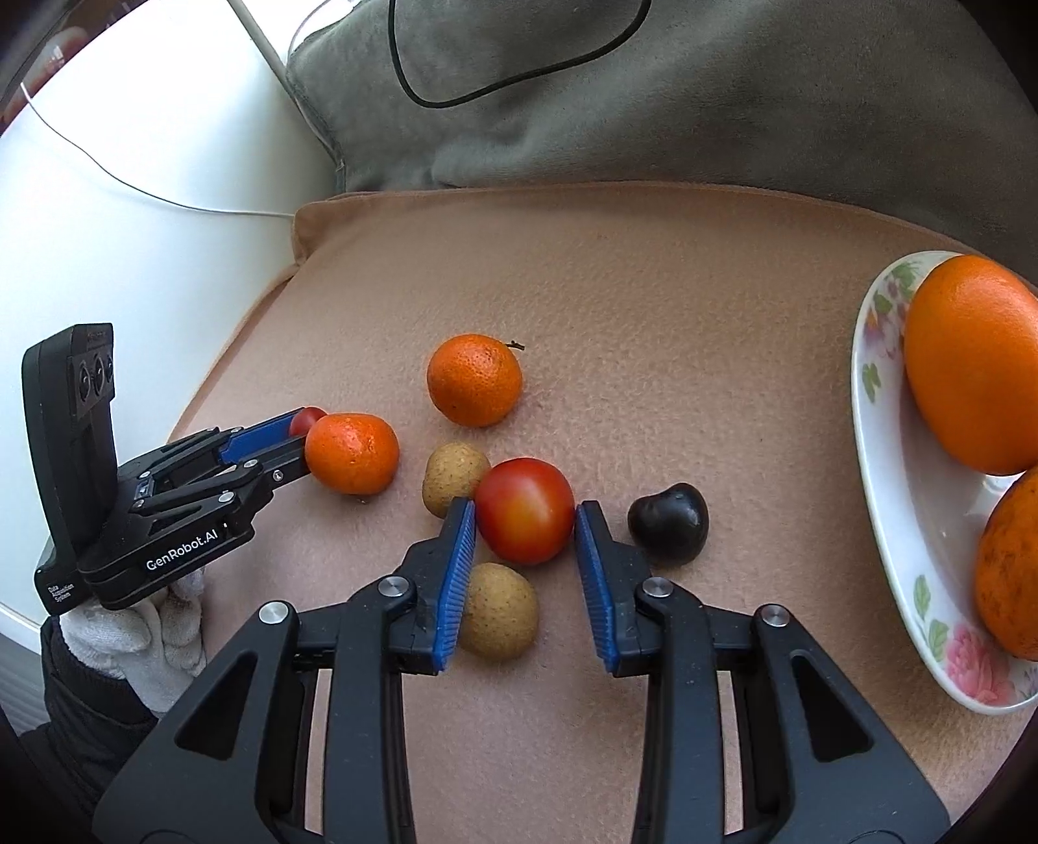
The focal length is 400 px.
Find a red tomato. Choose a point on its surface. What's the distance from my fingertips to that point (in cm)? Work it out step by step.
Where the fingertips would meet: pixel (524, 520), depth ≈ 12.9 cm
Red tomato: pixel (524, 499), depth ≈ 11.1 cm
Forward = object depth - fingertip depth = 11.1 - 12.9 = -1.8 cm
Right of the fingertips ≈ 0.0 cm
Down from the fingertips ≈ -1.1 cm
Distance = √(forward² + right² + down²) = √((-1.8)² + 0.0² + (-1.1)²) = 2.1 cm
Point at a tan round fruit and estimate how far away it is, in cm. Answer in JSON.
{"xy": [499, 622], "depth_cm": 9.8}
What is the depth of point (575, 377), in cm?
15.7
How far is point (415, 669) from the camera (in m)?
0.063
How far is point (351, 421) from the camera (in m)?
0.152
